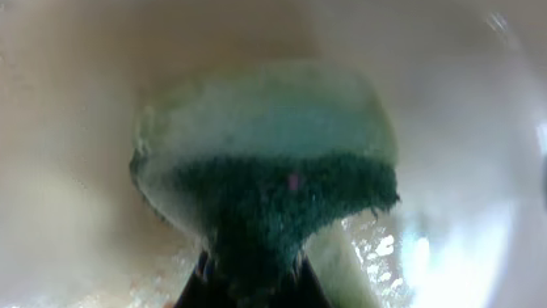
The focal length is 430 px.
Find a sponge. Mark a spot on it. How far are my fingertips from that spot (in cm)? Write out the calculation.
Where the fingertips would meet: pixel (252, 242), depth ≈ 9.5 cm
Sponge: pixel (263, 161), depth ≈ 8.1 cm
Ahead = object depth − fingertip depth = 8.1 − 9.5 = -1.4 cm
Right of the fingertips ≈ 0.2 cm
Down from the fingertips ≈ -2.0 cm
Distance = √(ahead² + right² + down²) = √((-1.4)² + 0.2² + (-2.0)²) = 2.4 cm
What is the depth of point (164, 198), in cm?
8.3
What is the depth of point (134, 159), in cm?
8.8
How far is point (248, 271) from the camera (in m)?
0.068
